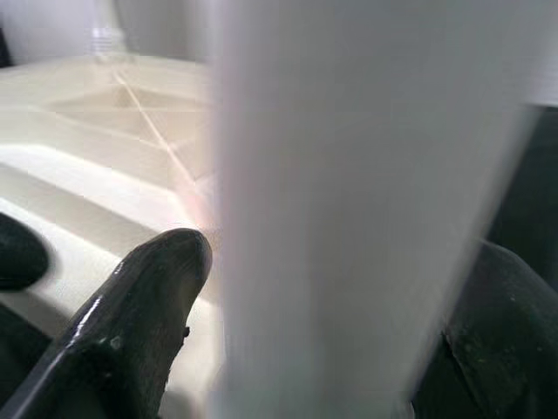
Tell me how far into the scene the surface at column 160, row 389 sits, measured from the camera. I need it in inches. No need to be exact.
roughly 3 in

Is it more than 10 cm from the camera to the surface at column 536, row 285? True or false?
false

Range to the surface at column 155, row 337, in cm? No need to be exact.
roughly 7 cm

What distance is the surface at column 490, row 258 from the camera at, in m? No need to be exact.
roughly 0.07 m

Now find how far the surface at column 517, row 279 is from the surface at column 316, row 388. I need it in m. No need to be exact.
roughly 0.04 m

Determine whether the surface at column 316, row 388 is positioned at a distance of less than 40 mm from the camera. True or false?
false

